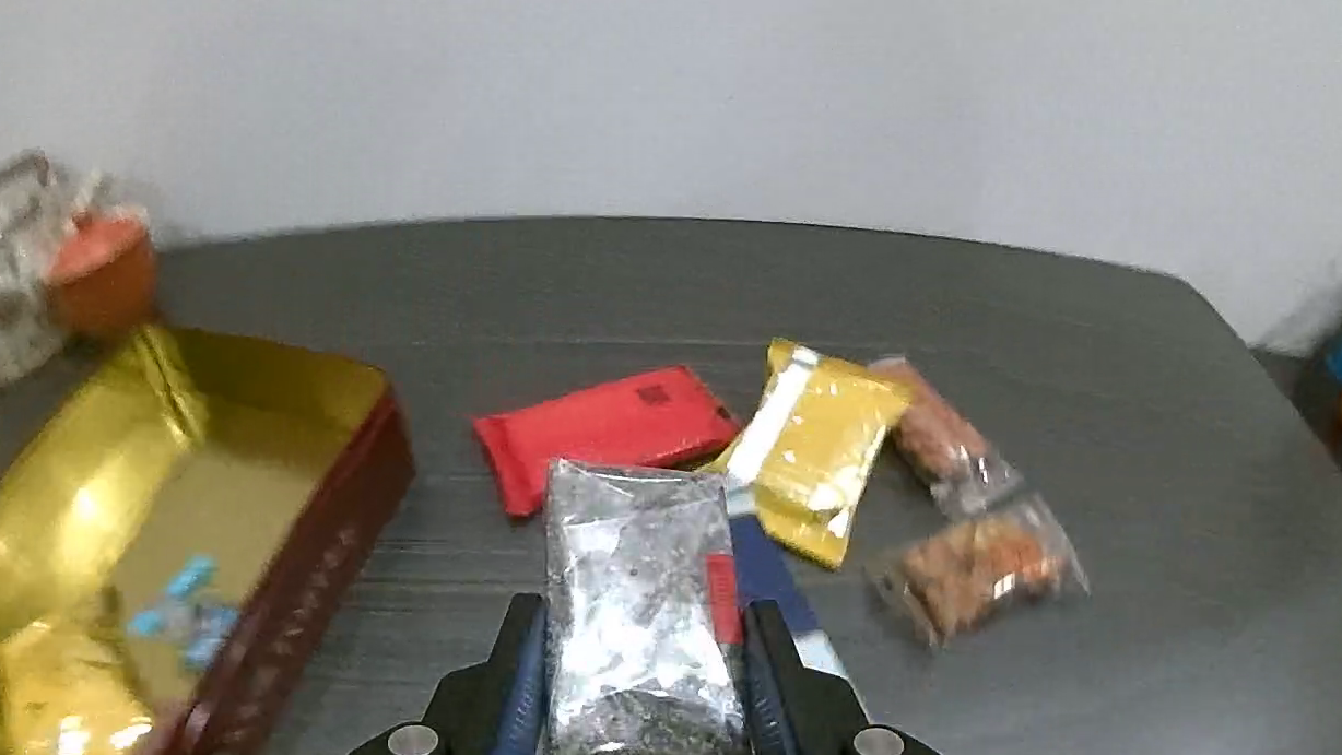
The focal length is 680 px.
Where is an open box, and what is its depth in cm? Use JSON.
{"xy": [313, 575], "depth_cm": 22.1}
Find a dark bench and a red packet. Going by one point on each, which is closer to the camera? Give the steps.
Dark bench: at (1132, 684), depth ≈ 23.1 cm
Red packet: at (597, 433), depth ≈ 30.5 cm
Depths: 23.1 < 30.5
Closer to the camera: dark bench
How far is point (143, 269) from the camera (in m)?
0.348
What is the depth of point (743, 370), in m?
0.365
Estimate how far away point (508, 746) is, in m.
0.086
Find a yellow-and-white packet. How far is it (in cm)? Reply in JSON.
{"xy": [815, 455], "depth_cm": 28.9}
